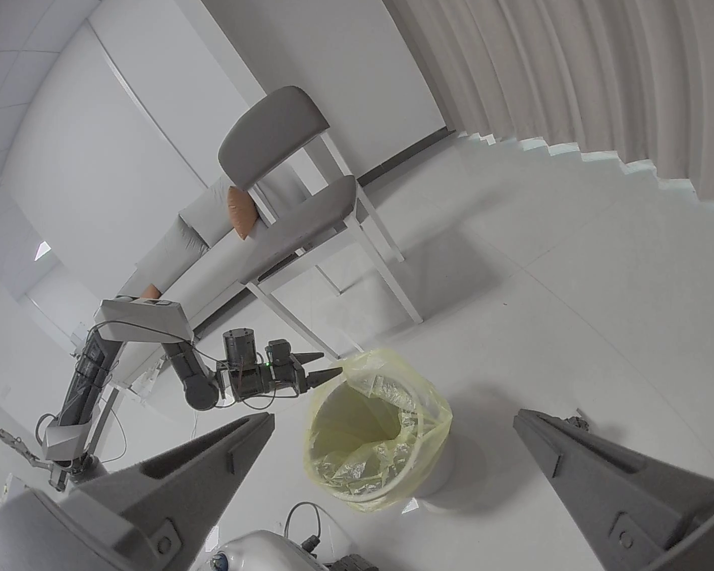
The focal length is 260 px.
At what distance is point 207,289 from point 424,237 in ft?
4.749

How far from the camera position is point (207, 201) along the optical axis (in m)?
1.861

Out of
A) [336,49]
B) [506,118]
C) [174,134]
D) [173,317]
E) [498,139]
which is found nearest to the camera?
[173,317]

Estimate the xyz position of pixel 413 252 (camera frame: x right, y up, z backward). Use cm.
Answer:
(24.2, 14.4, -110.7)

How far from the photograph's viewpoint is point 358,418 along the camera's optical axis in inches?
19.53

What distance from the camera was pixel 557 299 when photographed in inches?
22.42

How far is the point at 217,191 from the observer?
1.843 m

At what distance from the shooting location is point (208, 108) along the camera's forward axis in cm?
175.5

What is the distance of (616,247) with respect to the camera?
52.7 cm

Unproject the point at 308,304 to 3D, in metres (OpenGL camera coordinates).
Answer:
(-0.251, -0.095, -1.333)

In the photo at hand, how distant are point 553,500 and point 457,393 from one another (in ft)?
1.059

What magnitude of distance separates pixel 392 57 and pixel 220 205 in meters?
1.791

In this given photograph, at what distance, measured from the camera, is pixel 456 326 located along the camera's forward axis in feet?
2.360

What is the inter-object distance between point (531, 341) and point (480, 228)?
1.798 ft

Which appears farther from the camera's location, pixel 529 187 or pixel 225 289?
pixel 225 289

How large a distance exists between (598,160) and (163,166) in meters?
3.000

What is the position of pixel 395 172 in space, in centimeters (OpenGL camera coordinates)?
(31.0, 94.9, -206.8)

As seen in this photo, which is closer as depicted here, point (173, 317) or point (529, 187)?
point (173, 317)

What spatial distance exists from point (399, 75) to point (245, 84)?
4.267 ft

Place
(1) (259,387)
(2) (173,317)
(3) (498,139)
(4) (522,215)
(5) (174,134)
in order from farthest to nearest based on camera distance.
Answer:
(5) (174,134) > (3) (498,139) > (4) (522,215) > (1) (259,387) > (2) (173,317)

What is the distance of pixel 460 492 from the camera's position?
42.1cm

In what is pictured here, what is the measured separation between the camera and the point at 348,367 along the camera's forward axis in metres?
0.484
